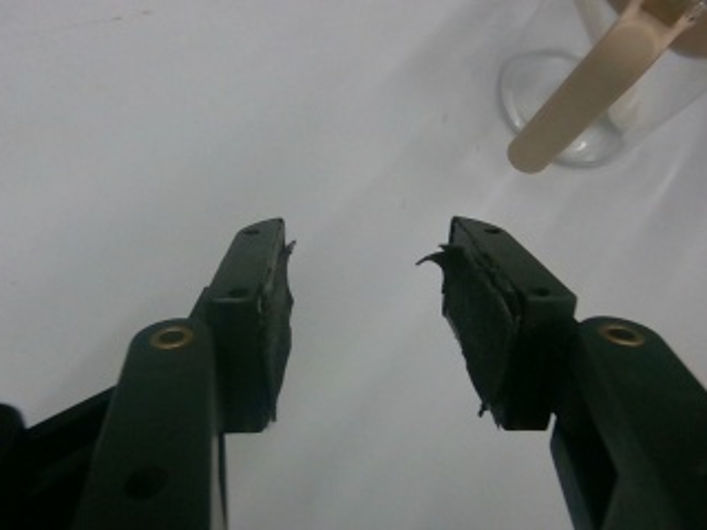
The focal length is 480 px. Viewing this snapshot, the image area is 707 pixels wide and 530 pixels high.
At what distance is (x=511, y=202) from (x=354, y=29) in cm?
12.0

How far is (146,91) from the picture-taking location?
0.21m

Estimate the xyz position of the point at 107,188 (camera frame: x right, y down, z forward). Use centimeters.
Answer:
(-10.2, -3.2, 19.4)

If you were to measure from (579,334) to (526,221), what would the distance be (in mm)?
164

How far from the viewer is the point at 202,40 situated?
22.8cm

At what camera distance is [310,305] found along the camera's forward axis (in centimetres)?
19.4

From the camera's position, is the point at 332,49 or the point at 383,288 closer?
the point at 383,288

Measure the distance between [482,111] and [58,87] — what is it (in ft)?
0.66

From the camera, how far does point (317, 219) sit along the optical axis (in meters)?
0.21

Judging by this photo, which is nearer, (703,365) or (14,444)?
(14,444)

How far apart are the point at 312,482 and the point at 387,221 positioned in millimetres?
110

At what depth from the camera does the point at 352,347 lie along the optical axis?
191mm

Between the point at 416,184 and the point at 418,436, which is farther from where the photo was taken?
the point at 416,184

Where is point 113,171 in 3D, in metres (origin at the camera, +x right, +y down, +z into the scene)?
(-0.101, -0.040, 0.197)

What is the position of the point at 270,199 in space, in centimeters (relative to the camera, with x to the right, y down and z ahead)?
(-3.6, -2.8, 20.7)

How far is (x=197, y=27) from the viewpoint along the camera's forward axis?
0.23m

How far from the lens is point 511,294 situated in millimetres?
81

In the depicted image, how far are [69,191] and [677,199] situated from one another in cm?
28.8

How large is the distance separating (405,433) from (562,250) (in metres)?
0.11

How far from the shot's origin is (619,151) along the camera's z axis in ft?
0.84

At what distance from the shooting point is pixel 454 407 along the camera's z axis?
19.1 centimetres

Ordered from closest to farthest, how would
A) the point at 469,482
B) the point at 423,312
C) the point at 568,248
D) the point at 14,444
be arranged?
1. the point at 14,444
2. the point at 469,482
3. the point at 423,312
4. the point at 568,248

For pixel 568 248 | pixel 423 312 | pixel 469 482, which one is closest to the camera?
pixel 469 482
